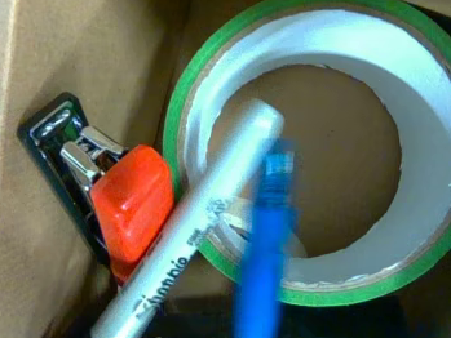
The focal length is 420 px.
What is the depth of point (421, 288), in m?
0.15
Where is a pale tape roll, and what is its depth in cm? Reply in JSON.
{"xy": [345, 30], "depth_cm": 12.2}
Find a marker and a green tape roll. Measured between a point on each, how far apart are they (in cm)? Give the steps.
Marker: pixel (127, 316), depth: about 12.1 cm
Green tape roll: pixel (362, 288), depth: about 11.8 cm
Difference across the image: about 6.7 cm
Depth difference = 12.1 - 11.8 = 0.3 cm
Total distance = sqrt(difference across the image^2 + depth difference^2) = sqrt(6.7^2 + 0.3^2) = 6.7 cm
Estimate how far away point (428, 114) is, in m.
0.13
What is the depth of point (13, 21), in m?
0.09
